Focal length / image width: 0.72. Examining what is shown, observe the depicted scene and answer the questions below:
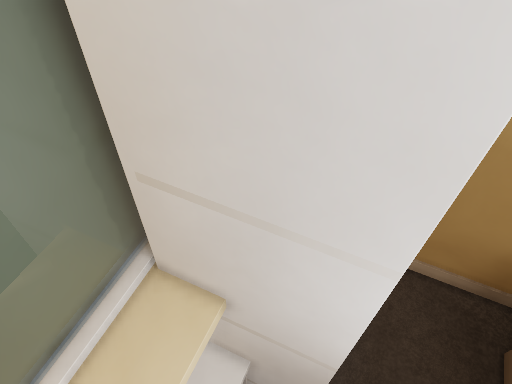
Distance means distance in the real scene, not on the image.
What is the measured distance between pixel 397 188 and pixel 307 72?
14.1cm

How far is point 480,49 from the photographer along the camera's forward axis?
0.800 feet

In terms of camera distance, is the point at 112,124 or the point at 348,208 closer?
the point at 348,208

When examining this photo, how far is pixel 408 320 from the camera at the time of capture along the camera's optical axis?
171.4 centimetres

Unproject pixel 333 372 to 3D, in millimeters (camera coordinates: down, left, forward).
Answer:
(374, -160, 767)

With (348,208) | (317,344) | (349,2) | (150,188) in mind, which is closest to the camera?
(349,2)

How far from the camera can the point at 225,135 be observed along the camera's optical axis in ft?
1.33

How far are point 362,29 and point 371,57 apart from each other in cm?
2.2

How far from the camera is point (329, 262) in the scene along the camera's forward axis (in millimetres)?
491

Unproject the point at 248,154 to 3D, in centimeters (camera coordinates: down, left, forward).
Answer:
(-4.1, 0.8, 41.0)

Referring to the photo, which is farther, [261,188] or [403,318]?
[403,318]

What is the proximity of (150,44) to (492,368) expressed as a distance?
188.7 cm

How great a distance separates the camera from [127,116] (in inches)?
17.88

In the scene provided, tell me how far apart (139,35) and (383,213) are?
0.30 metres

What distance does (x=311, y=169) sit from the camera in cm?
38.6

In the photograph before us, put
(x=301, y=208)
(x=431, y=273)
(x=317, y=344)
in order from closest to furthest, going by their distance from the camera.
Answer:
(x=301, y=208), (x=317, y=344), (x=431, y=273)

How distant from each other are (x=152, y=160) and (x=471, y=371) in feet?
5.61

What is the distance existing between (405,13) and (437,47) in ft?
0.11

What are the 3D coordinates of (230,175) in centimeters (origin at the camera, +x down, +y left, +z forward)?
(-2.0, 3.1, 45.0)

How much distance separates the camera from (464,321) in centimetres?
171.8

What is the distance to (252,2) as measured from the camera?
287 mm

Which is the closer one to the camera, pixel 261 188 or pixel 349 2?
pixel 349 2

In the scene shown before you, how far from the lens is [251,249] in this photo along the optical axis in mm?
554
